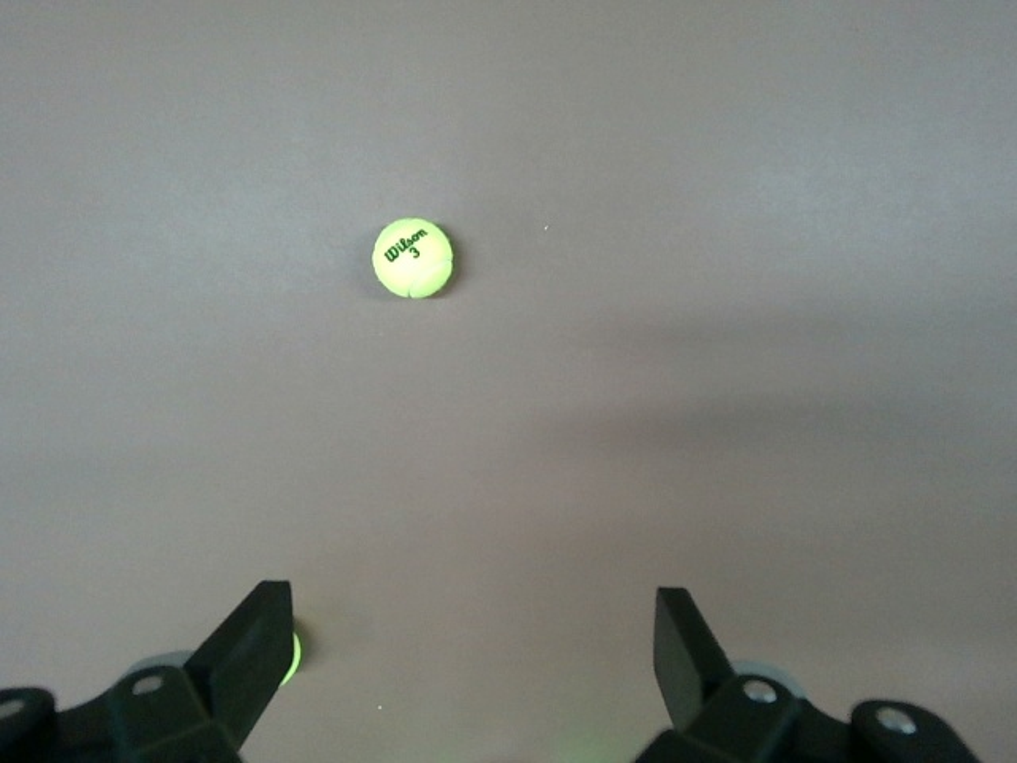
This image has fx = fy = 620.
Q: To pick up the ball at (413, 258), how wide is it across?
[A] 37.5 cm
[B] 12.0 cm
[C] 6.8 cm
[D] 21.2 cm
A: [C]
